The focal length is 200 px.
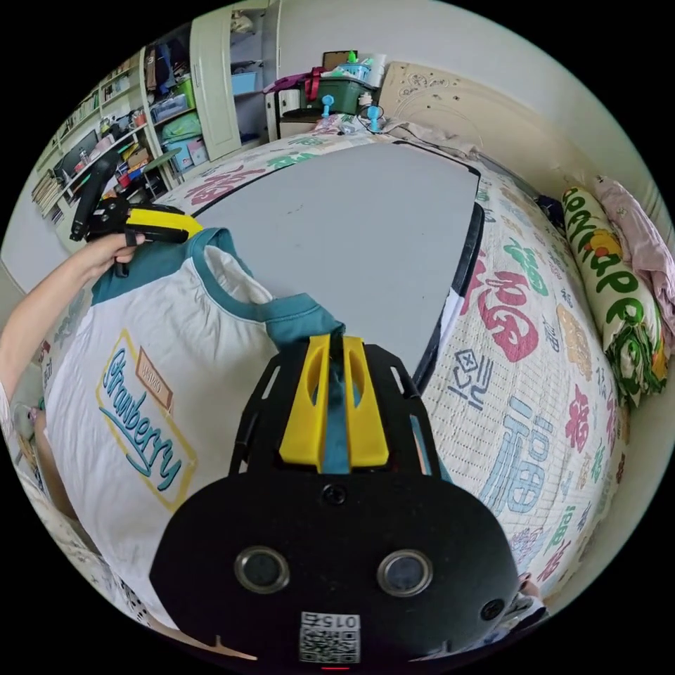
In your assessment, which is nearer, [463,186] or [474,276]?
[474,276]

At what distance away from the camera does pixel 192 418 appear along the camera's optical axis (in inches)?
8.86

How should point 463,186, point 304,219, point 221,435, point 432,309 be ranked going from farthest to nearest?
1. point 463,186
2. point 304,219
3. point 432,309
4. point 221,435

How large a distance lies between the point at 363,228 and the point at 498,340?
36.5 centimetres

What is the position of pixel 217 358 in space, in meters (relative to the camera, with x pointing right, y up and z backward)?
(-0.166, -0.022, -0.253)

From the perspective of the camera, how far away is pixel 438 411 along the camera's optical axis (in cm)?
26.3

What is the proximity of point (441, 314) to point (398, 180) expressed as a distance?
57.1 cm

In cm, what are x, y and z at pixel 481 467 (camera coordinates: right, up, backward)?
(23.6, -19.9, -22.7)

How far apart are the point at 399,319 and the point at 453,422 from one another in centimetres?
18.0

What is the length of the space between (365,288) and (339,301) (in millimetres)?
51

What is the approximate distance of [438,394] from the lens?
0.896 ft

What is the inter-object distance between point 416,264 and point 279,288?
0.828 ft

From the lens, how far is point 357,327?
0.28m

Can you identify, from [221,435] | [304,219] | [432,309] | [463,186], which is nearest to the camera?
[221,435]

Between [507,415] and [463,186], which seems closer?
[507,415]

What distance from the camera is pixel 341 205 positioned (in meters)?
0.43

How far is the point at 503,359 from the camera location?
30.2 centimetres

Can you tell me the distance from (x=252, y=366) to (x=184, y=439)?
148 mm

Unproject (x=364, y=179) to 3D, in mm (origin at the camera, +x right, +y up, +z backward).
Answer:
(98, 531, -513)

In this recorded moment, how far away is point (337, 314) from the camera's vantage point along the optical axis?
0.930ft

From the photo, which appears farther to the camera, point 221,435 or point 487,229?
point 487,229

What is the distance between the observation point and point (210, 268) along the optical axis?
0.30 m

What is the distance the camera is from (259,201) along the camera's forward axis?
1.436 ft
